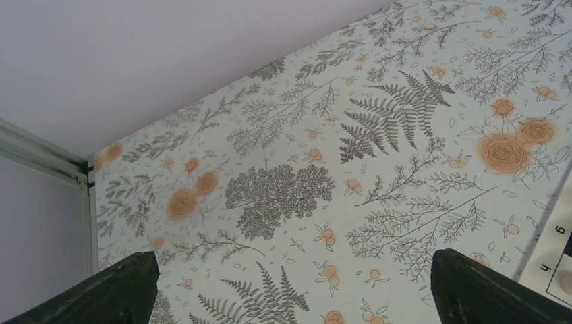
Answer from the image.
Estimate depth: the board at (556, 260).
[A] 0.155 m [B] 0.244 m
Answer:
[B] 0.244 m
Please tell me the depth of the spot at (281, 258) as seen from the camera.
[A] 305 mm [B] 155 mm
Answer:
[A] 305 mm
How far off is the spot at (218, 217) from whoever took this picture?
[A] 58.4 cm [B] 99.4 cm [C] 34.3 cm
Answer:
[C] 34.3 cm
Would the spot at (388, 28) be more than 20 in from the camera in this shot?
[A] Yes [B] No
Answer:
[B] No
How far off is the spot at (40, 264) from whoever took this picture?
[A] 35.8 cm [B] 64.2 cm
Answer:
[A] 35.8 cm
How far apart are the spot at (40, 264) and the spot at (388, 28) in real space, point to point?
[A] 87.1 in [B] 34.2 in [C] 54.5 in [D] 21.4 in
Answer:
[D] 21.4 in
